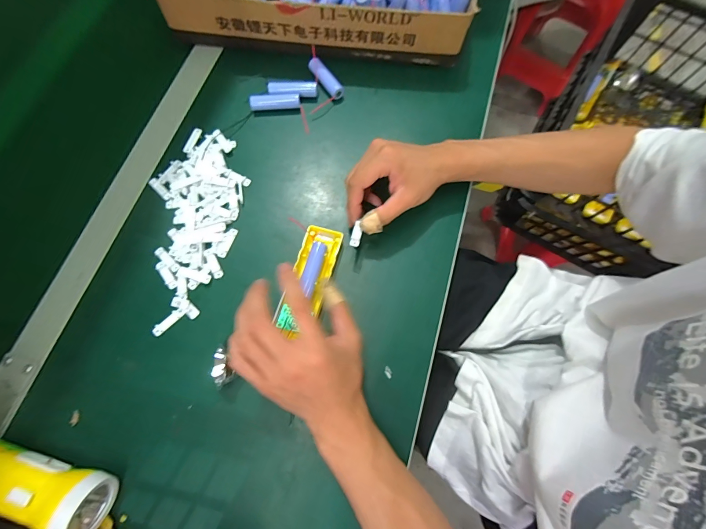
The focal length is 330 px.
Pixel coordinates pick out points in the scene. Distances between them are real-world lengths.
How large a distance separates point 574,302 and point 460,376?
17.3 cm

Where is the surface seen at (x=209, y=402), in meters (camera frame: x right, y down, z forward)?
(-0.149, 0.143, 0.345)

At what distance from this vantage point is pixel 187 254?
1.282ft

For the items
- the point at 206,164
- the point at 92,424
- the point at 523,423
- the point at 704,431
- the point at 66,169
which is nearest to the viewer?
the point at 704,431

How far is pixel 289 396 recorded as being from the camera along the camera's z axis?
278 mm

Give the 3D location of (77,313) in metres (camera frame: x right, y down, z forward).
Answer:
(-0.304, 0.054, 0.367)

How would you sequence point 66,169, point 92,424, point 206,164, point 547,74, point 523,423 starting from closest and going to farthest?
point 92,424 → point 523,423 → point 206,164 → point 66,169 → point 547,74

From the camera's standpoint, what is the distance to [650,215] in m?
0.35

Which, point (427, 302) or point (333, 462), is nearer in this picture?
point (333, 462)

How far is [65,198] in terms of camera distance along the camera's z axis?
2.953 feet

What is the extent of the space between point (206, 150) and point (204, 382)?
11.30 inches

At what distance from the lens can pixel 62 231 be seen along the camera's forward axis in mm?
894

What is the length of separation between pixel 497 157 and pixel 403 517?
1.197 feet

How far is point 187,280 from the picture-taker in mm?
382

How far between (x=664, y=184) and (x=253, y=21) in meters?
0.51

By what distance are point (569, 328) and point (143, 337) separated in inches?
19.38

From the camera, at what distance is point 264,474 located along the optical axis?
1.084 ft

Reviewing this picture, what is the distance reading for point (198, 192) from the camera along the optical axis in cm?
41.5

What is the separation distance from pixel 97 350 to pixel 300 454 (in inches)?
9.63

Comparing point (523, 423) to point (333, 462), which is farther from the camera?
point (523, 423)

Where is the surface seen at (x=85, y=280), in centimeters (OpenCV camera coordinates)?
(-30.5, 1.8, 38.1)

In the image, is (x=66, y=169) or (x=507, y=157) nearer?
(x=507, y=157)

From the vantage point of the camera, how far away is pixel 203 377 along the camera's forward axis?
35.3cm
